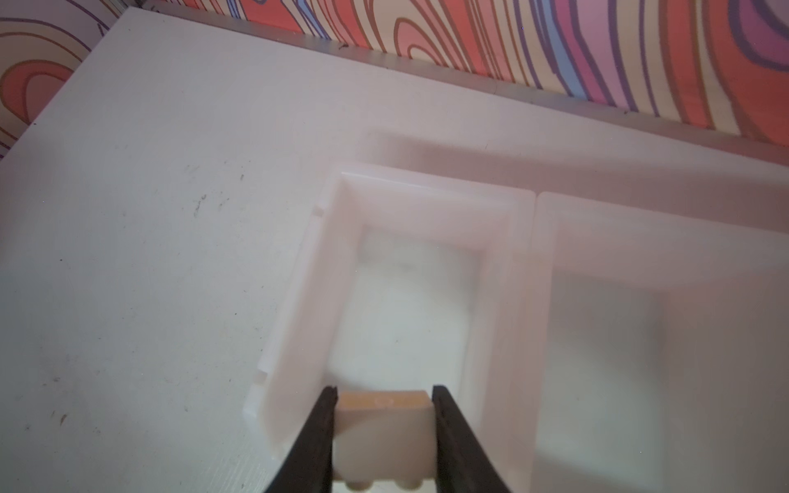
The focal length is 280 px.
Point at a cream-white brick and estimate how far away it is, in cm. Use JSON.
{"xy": [382, 426], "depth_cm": 7.5}
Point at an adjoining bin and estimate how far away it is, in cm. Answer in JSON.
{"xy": [598, 222], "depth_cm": 13.9}
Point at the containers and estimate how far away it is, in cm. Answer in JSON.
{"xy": [299, 307], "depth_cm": 15.3}
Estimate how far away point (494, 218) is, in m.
0.153
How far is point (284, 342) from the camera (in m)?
0.147
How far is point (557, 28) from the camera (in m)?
0.233
